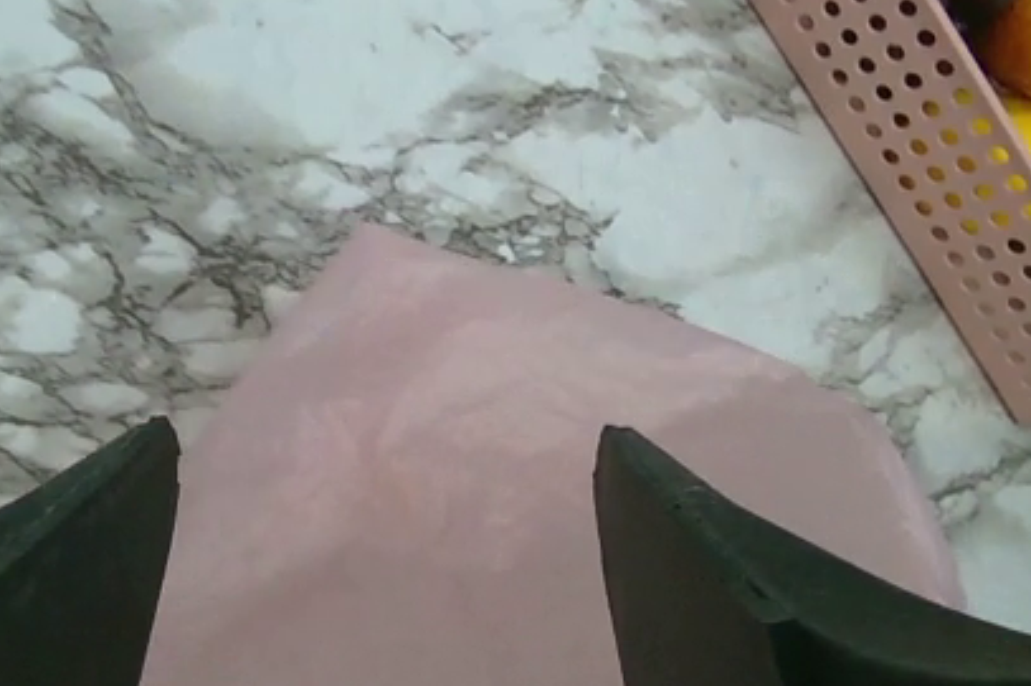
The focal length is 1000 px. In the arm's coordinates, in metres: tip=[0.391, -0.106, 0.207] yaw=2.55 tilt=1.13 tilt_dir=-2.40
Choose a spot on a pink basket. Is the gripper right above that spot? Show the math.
Pink basket: at (844, 1)
Spot straight below the gripper: (147, 494)
Error right in the picture ≈ 0.274 m
Error up in the picture ≈ 0.209 m
Picture right, in the arm's axes = (cos(yaw), sin(yaw)) = (cos(2.55), sin(2.55)) = (-0.830, 0.558)
Picture up, in the arm's axes = (-sin(yaw), cos(yaw)) = (-0.558, -0.830)
Move = error right × picture right + error up × picture up = 0.274 × (-0.830, 0.558) + 0.209 × (-0.558, -0.830) = (-0.344, -0.021) m
Target = tip + move = (0.391, -0.106) + (-0.344, -0.021) = (0.047, -0.127) m
Length of the move = √((-0.344)² + (-0.021)²) = 0.345 m
Lined up (within 0.02 m)? 0.345 ≥ 0.02, so no
